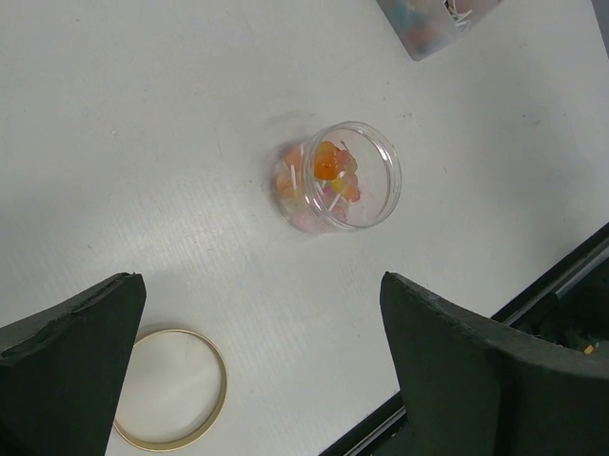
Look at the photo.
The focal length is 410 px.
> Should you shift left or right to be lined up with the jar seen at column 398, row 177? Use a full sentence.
With the gripper as reference, the jar seen at column 398, row 177 sits to the right.
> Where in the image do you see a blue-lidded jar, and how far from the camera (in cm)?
I can't spot any blue-lidded jar.
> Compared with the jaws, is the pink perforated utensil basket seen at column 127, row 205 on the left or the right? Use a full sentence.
I'd need a view that shows the pink perforated utensil basket, and this one doesn't.
